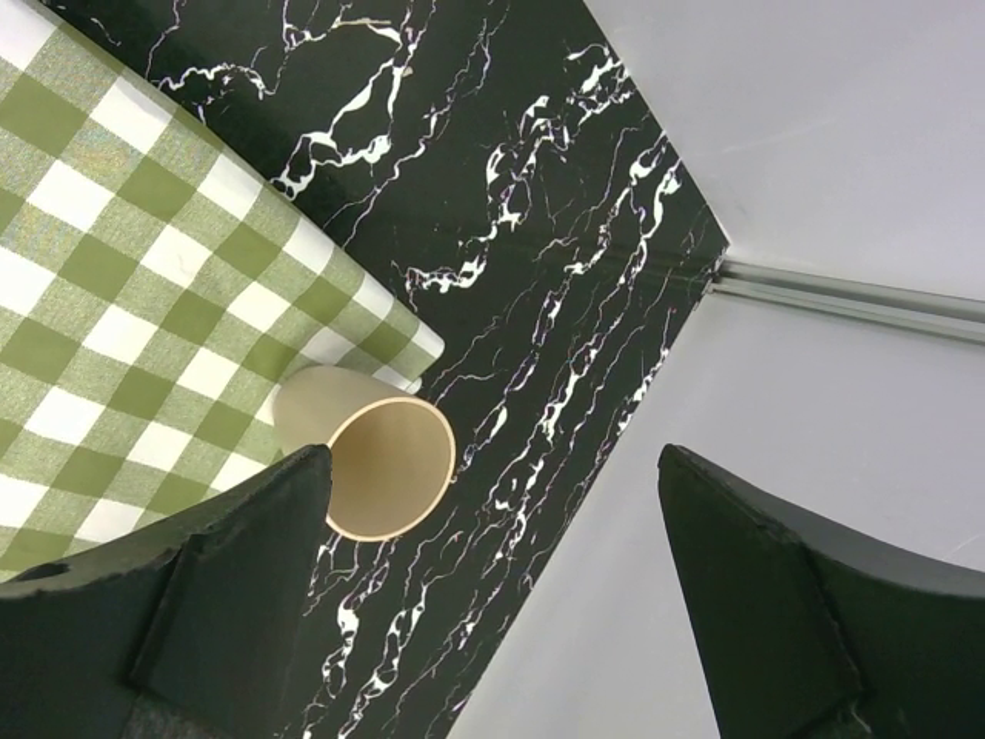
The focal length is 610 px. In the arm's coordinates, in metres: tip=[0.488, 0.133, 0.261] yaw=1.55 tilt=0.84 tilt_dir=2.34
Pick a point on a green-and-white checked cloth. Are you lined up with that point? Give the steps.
Green-and-white checked cloth: pixel (170, 288)
Going straight down, the gripper lands at: (229, 308)
Error right in the image ≈ -0.028 m
Error up in the image ≈ 0.013 m
Image right, in the arm's axes = (cos(yaw), sin(yaw)) = (cos(1.55), sin(1.55)) = (0.021, 1.000)
Image up, in the arm's axes = (-sin(yaw), cos(yaw)) = (-1.000, 0.021)
Move = error right * image right + error up * image up = -0.028 * (0.021, 1.000) + 0.013 * (-1.000, 0.021) = (-0.014, -0.028) m
New position = tip + move = (0.488, 0.133) + (-0.014, -0.028) = (0.474, 0.105) m
Length of the move = sqrt((-0.014)^2 + (-0.028)^2) = 0.031 m
Lined up (within 0.02 m)? 0.031 >= 0.02, so no
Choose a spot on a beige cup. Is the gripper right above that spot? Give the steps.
Beige cup: pixel (391, 442)
Going straight down, the gripper lands at: (229, 308)
Error right in the image ≈ 0.066 m
Error up in the image ≈ -0.081 m
Image right, in the arm's axes = (cos(yaw), sin(yaw)) = (cos(1.55), sin(1.55)) = (0.021, 1.000)
Image up, in the arm's axes = (-sin(yaw), cos(yaw)) = (-1.000, 0.021)
Move = error right * image right + error up * image up = 0.066 * (0.021, 1.000) + (-0.081) * (-1.000, 0.021) = (0.082, 0.064) m
New position = tip + move = (0.488, 0.133) + (0.082, 0.064) = (0.570, 0.197) m
Length of the move = sqrt(0.082^2 + 0.064^2) = 0.104 m
Lined up (within 0.02 m)? 0.104 >= 0.02, so no
